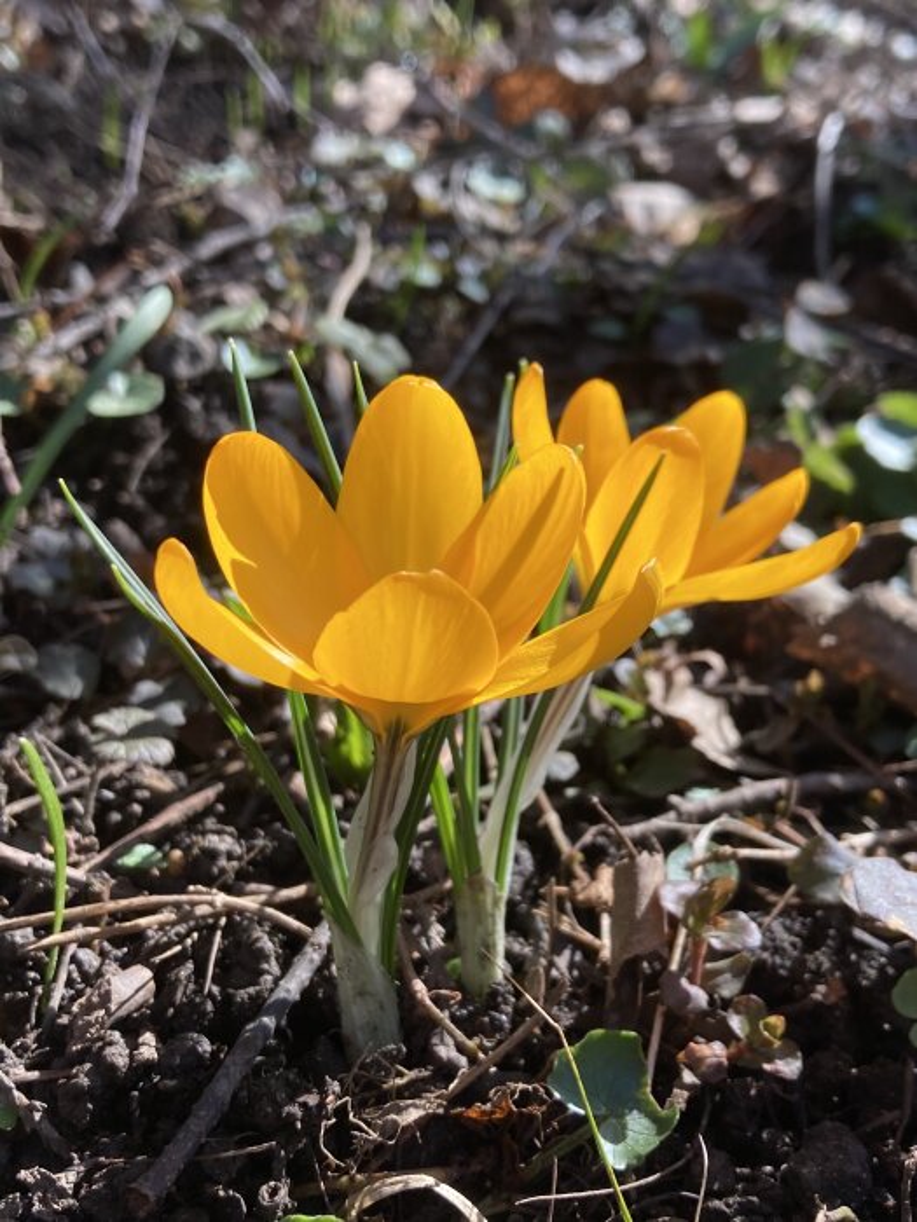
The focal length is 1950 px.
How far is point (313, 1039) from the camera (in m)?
0.255
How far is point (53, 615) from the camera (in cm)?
31.8
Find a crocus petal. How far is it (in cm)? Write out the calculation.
Location: (278, 540)
Edges: (229, 435), (320, 631)
Span in pixels = sqrt((320 - 229)^2 + (631 - 435)^2) = 216 px
Actual span ≈ 2.5 cm
Distance = focal length * actual span / span in pixels = 1950 * 2.5 / 216 = 22.6 cm
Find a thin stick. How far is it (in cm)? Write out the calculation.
Location: (226, 1079)
Edges: (138, 1212), (327, 926)
Span in pixels = sqrt((327 - 138)^2 + (1212 - 926)^2) = 343 px
Actual span ≈ 4.2 cm
Distance = focal length * actual span / span in pixels = 1950 * 4.2 / 343 = 23.9 cm
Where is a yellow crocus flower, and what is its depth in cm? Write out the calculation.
Location: (397, 569)
Edges: (159, 549), (659, 594)
Span in pixels = sqrt((659 - 159)^2 + (594 - 549)^2) = 502 px
Actual span ≈ 5.7 cm
Distance = focal length * actual span / span in pixels = 1950 * 5.7 / 502 = 22.1 cm
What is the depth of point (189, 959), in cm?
26.3
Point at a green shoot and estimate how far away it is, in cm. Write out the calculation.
Location: (226, 714)
Edges: (62, 480), (355, 938)
Span in pixels = sqrt((355 - 62)^2 + (938 - 480)^2) = 544 px
Actual span ≈ 6.3 cm
Distance = focal length * actual span / span in pixels = 1950 * 6.3 / 544 = 22.6 cm
